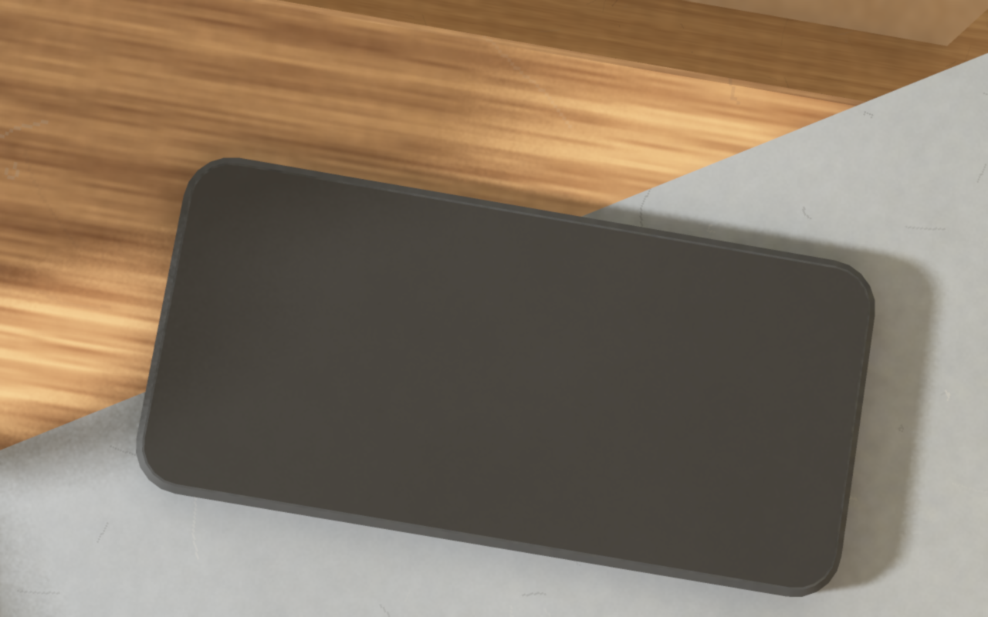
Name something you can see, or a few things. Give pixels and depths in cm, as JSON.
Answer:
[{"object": "phone", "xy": [508, 377], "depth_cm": 35.4}]

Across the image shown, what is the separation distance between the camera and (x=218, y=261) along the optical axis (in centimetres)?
35.5

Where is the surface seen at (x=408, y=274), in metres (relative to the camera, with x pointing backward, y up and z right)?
(-0.356, 0.007, -0.018)

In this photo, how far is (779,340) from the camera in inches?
14.08

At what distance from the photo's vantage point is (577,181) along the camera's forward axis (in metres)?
0.369

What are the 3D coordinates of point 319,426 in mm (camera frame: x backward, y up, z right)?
(-351, -24, -36)

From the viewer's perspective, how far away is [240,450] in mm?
350

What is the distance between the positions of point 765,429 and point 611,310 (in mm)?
41

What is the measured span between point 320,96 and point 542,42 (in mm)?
664

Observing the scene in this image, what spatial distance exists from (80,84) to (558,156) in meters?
0.105

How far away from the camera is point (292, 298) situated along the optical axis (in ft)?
1.163

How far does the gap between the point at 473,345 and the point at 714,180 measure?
65 mm

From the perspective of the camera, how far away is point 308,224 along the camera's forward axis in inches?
14.04

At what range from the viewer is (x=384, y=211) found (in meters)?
0.358

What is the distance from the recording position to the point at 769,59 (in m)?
1.025
